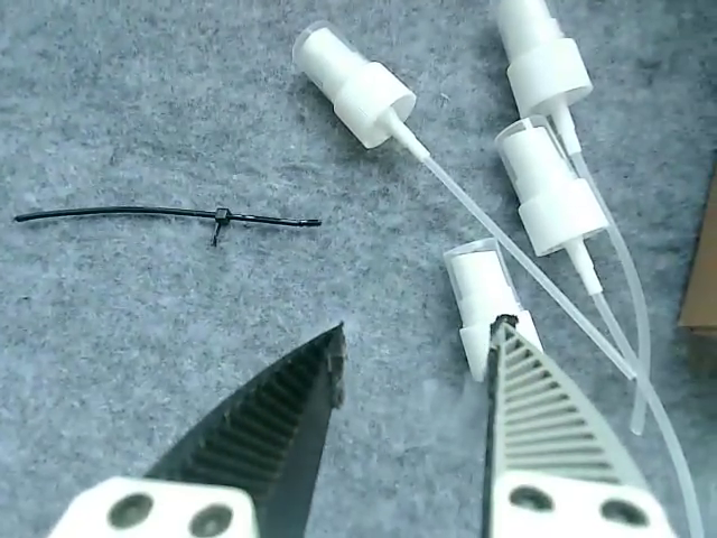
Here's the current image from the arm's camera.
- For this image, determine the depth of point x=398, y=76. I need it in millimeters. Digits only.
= 179
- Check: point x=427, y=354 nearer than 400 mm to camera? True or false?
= True.
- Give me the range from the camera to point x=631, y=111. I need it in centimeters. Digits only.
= 17.1
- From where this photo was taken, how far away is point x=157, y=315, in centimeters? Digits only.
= 17.5
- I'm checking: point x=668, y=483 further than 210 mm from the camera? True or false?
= False.
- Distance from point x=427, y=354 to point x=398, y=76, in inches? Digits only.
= 3.8
